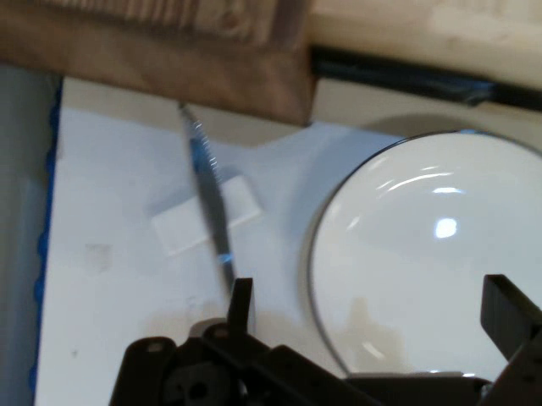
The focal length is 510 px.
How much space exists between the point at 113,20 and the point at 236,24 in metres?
0.061

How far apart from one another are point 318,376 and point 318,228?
0.740 feet

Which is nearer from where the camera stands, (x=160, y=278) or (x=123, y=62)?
(x=123, y=62)

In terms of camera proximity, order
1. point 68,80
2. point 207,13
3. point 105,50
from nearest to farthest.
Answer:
point 207,13, point 105,50, point 68,80

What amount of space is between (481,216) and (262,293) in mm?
154

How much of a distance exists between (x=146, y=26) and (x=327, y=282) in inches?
7.30

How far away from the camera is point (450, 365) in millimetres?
331

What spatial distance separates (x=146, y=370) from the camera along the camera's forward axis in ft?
0.364

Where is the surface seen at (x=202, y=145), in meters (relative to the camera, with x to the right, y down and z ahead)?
(-0.049, -0.040, 0.363)

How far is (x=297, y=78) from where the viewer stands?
0.874 ft

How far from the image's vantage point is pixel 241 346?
0.119 meters

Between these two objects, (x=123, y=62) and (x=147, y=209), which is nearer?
(x=123, y=62)

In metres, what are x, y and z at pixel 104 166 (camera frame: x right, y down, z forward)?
(-0.122, -0.027, 0.376)

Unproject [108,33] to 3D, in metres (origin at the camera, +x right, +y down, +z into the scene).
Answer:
(-0.084, -0.087, 0.266)

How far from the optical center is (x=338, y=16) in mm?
246

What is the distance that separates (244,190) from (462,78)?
15.1 centimetres

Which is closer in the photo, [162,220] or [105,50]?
[105,50]

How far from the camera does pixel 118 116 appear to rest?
1.245ft

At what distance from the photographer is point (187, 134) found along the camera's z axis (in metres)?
0.372

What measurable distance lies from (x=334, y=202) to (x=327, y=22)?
0.116 metres

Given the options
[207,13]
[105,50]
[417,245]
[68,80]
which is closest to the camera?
[207,13]

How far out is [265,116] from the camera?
1.168 feet

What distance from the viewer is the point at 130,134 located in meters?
0.377
